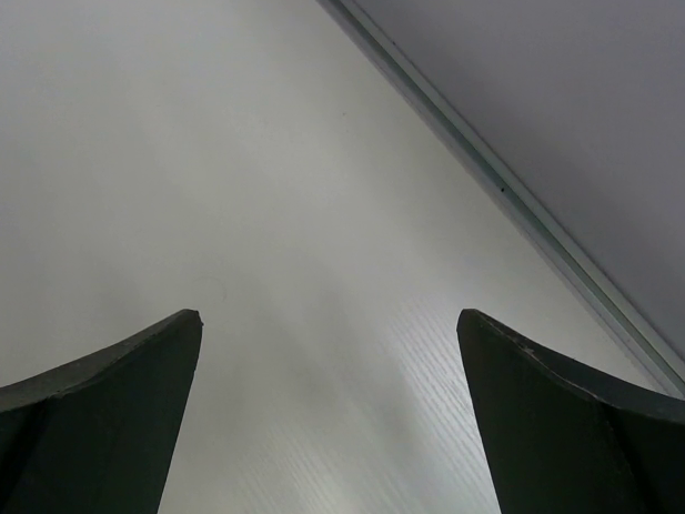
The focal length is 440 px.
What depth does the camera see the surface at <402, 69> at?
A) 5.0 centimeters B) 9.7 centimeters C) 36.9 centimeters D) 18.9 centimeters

C

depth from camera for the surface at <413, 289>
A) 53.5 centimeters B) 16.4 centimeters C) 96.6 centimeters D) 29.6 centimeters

D

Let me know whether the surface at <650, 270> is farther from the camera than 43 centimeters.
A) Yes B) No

B

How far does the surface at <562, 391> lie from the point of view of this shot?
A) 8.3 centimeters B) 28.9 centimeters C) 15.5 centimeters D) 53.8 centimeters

A

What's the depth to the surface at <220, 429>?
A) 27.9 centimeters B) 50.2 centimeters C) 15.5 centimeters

A

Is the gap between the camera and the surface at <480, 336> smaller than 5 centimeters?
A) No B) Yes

A

